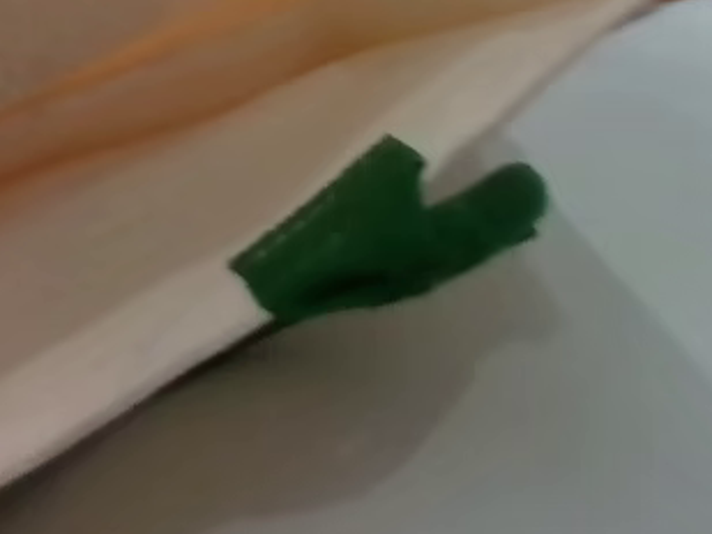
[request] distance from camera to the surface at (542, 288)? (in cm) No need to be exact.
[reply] Close to 38 centimetres.
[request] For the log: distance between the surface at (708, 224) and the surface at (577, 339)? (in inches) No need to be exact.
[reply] Looks like 3 inches.
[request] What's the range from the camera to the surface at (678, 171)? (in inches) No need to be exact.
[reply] The camera is 17 inches from the surface at (678, 171).
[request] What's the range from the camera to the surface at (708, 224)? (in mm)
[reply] Close to 403 millimetres.
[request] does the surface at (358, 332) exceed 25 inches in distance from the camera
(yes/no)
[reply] No.
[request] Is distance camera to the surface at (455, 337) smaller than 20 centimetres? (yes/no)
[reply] No.
